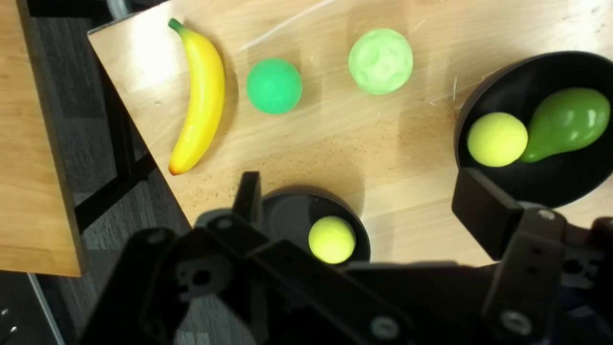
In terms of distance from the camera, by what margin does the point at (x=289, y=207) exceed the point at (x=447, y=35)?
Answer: 6.6 centimeters
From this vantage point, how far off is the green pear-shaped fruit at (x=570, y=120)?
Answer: 33.8 centimeters
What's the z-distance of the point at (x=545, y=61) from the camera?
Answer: 33.9 centimeters
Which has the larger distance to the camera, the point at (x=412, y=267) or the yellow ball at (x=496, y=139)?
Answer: The yellow ball at (x=496, y=139)
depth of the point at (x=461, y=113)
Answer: 36.9 centimeters
